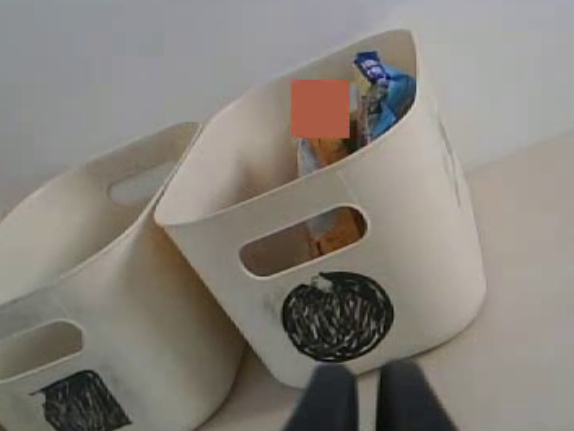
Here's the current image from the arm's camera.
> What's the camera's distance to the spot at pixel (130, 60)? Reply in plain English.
Around 0.674 m.
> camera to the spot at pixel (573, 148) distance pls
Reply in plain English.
Roughly 0.626 m from the viewpoint.
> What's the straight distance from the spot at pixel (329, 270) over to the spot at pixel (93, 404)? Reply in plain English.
approx 0.184 m
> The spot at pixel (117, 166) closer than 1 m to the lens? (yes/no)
yes
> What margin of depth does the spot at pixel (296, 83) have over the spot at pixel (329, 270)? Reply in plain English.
About 0.165 m.
